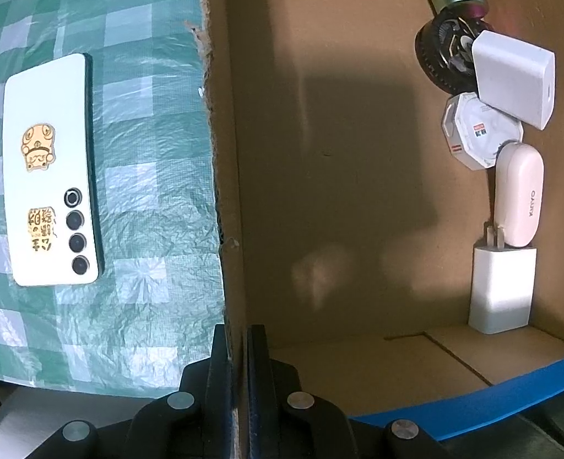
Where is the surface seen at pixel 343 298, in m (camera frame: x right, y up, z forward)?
(0.041, -0.044, 0.214)

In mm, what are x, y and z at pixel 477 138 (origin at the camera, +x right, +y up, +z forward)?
(134, 61, 196)

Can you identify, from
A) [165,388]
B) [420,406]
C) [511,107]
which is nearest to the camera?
[420,406]

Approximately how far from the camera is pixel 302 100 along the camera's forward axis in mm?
203

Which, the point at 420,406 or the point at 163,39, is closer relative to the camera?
the point at 420,406

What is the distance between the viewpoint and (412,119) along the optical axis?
0.693ft

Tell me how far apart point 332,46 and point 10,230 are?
10.18 inches

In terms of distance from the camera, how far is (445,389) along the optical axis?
142mm

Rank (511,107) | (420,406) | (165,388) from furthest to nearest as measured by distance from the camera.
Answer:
(165,388) > (511,107) > (420,406)

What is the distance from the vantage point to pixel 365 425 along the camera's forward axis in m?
0.074

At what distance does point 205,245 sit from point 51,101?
0.149m

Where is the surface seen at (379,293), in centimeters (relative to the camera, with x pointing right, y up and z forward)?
(6.5, -4.1, 21.6)

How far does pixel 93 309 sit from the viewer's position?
0.649 ft

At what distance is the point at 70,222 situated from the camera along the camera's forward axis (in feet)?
0.617

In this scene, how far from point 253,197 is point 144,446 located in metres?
0.161

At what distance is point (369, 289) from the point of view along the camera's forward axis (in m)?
0.215

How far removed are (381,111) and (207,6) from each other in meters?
0.149

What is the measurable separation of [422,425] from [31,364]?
0.267 m

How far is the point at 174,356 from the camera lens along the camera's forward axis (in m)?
0.205

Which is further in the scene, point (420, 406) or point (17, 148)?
point (17, 148)

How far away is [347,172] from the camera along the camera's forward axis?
209 mm

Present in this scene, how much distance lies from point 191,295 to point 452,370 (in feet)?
0.538

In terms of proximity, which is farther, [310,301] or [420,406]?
[310,301]
